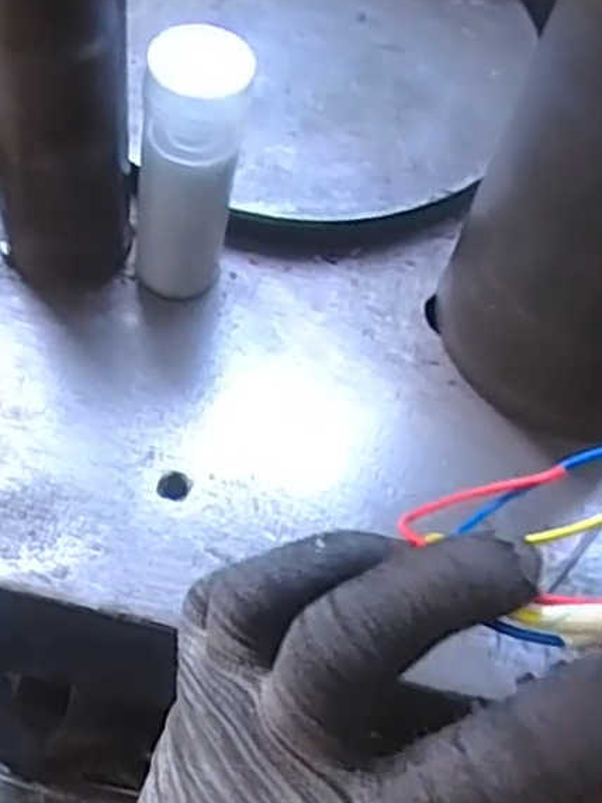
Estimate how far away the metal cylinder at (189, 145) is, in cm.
42.8
